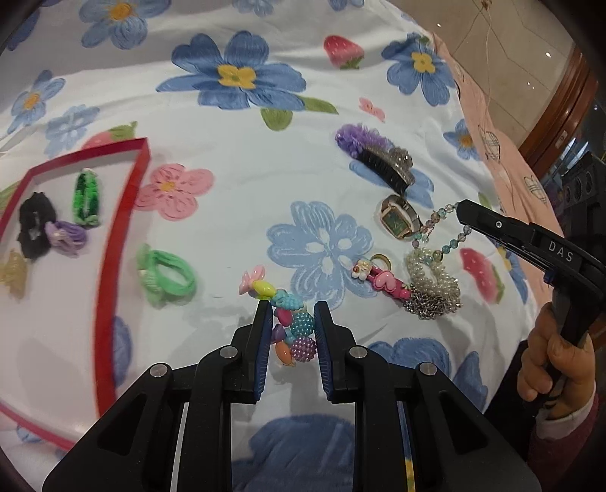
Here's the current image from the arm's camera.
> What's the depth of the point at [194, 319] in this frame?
14.6 cm.
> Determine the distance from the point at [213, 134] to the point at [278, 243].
approx 17.0 cm
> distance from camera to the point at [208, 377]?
It's about 6.5 cm away.
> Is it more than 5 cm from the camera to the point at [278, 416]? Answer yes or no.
Yes
